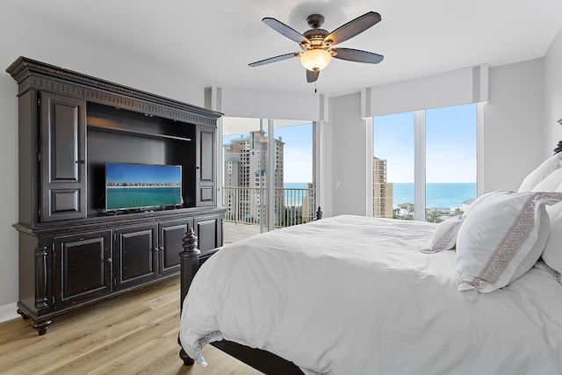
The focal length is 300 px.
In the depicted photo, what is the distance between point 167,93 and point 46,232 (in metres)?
2.18

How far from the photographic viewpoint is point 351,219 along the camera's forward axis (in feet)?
8.84

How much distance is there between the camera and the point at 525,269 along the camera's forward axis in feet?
3.63

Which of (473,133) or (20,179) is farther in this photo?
(473,133)

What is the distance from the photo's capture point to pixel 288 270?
4.72ft

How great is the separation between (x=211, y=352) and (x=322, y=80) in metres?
3.38

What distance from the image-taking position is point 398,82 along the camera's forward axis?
4.10m

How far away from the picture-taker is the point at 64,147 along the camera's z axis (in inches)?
96.7

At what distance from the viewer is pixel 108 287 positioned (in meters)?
2.67

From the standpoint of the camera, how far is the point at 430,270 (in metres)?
1.26

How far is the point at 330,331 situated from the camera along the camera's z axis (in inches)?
48.5

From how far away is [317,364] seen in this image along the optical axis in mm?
1247

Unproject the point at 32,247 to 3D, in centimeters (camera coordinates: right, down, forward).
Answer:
(-190, 46, 230)

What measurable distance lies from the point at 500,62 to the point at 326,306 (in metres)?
3.70

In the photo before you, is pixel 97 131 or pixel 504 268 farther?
pixel 97 131

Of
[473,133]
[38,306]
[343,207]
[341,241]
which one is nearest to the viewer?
[341,241]

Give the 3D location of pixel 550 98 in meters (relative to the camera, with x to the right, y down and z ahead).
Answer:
(2.72, -0.90, 3.04)

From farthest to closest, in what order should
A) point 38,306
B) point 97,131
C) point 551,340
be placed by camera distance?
point 97,131 > point 38,306 > point 551,340

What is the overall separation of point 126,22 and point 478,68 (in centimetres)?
376

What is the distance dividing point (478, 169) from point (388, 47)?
194 centimetres

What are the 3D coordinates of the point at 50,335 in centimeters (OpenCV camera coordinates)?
(-172, 110, 224)

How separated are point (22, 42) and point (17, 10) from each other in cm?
29

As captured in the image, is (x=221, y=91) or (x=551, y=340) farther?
(x=221, y=91)
